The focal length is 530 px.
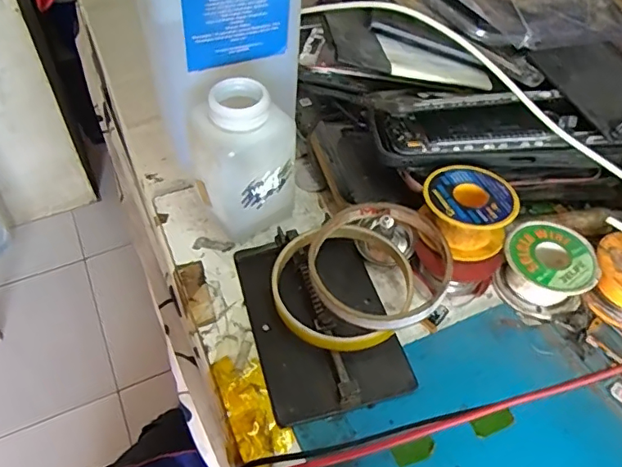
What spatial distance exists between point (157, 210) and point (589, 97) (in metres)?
0.298

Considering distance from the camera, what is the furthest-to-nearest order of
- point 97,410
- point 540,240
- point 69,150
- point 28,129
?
point 69,150 > point 28,129 > point 97,410 > point 540,240

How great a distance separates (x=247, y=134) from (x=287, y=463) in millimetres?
173

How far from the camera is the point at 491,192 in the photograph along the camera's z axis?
1.053 feet

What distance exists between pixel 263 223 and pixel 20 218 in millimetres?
1468

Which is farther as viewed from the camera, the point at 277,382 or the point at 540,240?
the point at 540,240

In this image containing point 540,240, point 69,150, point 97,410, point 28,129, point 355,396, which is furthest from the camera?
point 69,150

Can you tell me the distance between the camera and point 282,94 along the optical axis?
1.233ft

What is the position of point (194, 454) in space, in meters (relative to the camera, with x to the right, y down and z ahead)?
(-0.121, 0.228, 0.545)

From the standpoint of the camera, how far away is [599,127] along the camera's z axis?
1.103ft

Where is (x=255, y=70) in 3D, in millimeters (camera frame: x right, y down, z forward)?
(-37, -108, 350)

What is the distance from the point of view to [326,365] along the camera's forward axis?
295 millimetres

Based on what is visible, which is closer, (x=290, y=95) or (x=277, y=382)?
(x=277, y=382)

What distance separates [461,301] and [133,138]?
0.279 metres

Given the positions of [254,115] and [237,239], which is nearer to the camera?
[254,115]

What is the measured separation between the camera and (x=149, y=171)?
40.0 centimetres

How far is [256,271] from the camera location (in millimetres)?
334

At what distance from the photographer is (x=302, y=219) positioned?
373 mm

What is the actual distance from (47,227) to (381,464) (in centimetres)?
153.8

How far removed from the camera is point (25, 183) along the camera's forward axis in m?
1.477

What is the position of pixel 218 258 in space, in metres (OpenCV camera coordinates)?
(-0.061, 0.016, 0.344)

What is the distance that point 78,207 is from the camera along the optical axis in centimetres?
158.5
